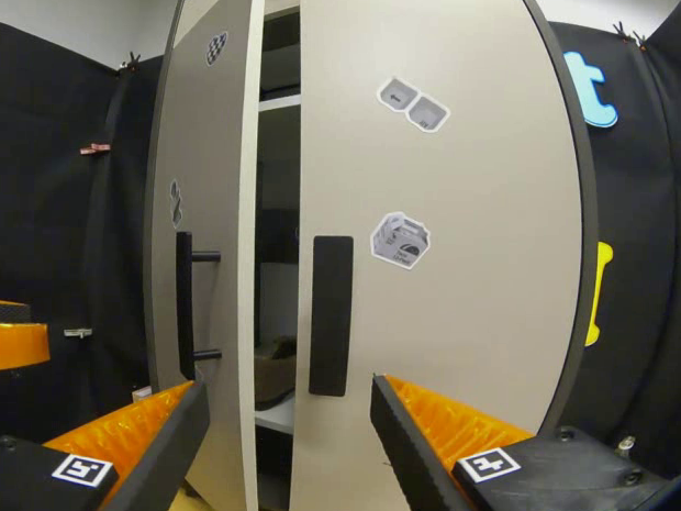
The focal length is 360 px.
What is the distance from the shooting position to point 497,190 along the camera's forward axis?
0.853 ft

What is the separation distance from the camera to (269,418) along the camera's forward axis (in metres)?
0.42

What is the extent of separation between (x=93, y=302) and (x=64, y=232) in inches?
11.26

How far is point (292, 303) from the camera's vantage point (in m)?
0.69

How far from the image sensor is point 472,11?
9.78 inches

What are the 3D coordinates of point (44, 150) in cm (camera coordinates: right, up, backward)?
(-95.1, 37.7, -78.9)

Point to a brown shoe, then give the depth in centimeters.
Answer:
(271, 369), 45.3 centimeters

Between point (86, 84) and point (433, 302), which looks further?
point (86, 84)

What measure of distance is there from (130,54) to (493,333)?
1.70 m

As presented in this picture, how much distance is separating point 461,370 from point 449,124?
22.8 cm

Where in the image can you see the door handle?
(331, 315)

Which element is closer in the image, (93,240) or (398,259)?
(398,259)

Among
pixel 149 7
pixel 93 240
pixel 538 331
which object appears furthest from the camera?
pixel 149 7

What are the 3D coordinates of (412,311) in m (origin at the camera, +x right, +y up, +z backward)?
(0.058, -0.051, -0.274)

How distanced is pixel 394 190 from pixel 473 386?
198 millimetres

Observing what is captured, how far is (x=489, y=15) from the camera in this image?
0.25m

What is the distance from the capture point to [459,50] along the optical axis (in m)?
0.26

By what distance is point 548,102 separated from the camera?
0.798 feet

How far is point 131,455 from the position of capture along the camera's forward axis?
7.6 centimetres
